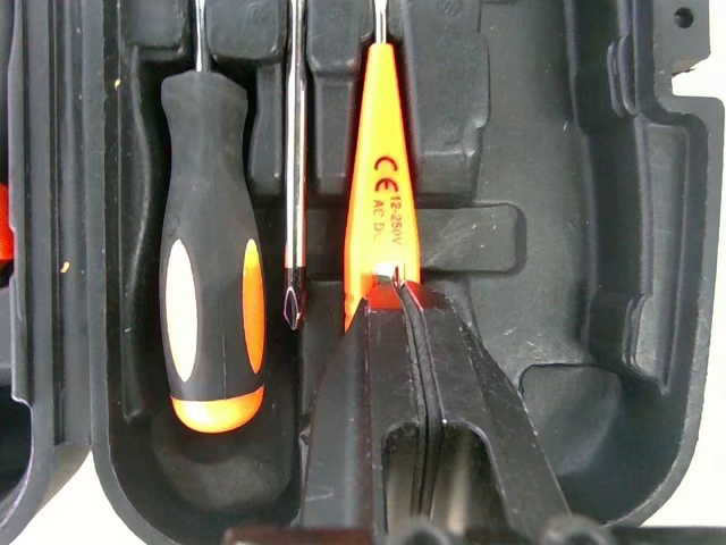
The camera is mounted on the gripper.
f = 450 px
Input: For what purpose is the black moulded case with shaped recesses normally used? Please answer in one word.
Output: Storage
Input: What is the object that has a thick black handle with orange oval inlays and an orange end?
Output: A screwdriver
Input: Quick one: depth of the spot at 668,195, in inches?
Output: 4.2 inches.
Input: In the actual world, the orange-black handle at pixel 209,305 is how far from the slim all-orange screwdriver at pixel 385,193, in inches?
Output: 1.8 inches.
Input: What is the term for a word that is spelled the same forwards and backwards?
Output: Such a word is called a palindrome.
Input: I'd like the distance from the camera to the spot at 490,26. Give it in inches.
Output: 4.7 inches.
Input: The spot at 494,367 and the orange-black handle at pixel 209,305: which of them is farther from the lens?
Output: The orange-black handle at pixel 209,305.
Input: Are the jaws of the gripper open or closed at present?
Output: The jaws of the gripper are closed.
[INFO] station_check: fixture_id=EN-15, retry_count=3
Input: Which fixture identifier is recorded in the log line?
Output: EN-15
